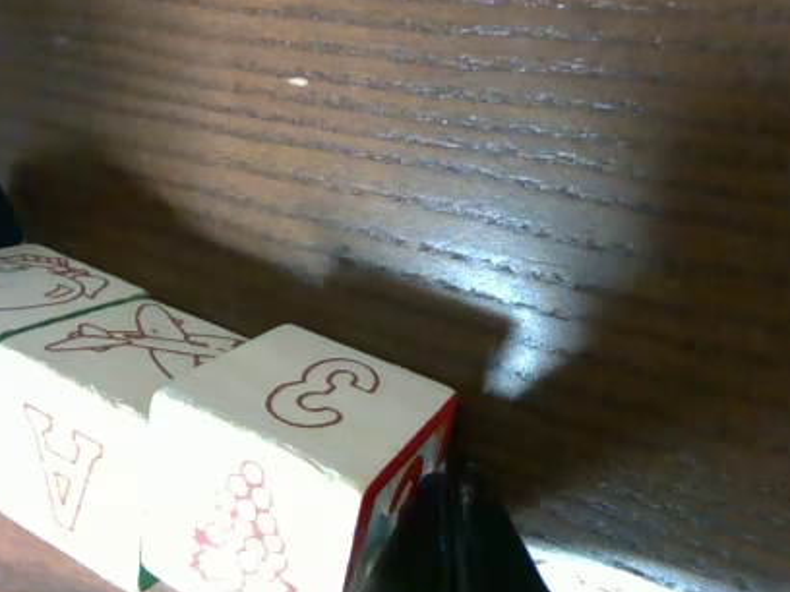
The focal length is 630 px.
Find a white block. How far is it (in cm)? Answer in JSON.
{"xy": [84, 366], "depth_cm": 8.9}
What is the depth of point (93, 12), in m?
0.10
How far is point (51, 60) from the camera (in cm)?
11.1
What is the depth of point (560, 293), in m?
0.08
